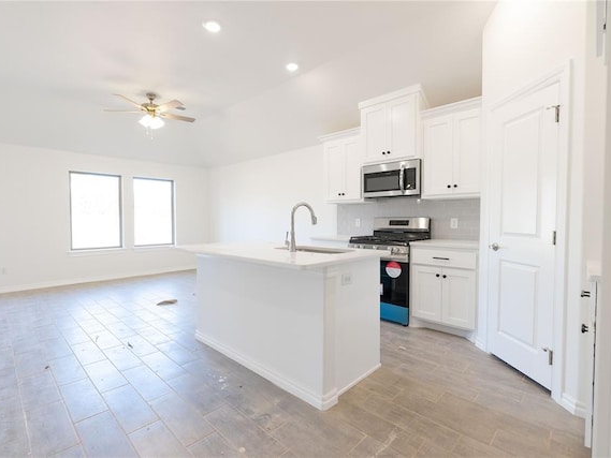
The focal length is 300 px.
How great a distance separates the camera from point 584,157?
1894 millimetres

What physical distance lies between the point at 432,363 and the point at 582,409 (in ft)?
3.06

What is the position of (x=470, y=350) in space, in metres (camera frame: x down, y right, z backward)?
(1.13, 1.53, -2.85)

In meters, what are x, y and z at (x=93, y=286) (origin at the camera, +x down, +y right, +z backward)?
(1.04, -3.79, -5.30)

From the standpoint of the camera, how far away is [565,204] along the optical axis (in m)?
2.00

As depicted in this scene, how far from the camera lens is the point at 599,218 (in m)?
1.89

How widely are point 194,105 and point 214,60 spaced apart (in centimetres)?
145

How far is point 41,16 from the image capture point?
2.59 meters

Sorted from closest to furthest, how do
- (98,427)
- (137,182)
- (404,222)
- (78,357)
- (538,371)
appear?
(98,427) → (538,371) → (78,357) → (404,222) → (137,182)

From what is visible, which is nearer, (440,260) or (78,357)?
(78,357)

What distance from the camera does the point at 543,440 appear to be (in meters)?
1.70

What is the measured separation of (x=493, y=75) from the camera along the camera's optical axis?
2743 millimetres

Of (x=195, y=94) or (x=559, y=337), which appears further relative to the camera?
(x=195, y=94)

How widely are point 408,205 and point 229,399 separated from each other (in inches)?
123

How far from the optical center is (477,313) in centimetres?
296

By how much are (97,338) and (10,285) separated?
10.9ft

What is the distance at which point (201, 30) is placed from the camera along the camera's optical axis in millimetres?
2833

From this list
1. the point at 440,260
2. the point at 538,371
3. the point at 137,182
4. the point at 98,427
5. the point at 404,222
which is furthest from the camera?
the point at 137,182

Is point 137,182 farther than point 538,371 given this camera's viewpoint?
Yes

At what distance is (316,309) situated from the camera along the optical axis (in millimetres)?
1996

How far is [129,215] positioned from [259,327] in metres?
5.24

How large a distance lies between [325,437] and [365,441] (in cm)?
22

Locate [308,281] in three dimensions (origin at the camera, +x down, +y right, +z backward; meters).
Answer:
(0.36, 0.02, -2.04)
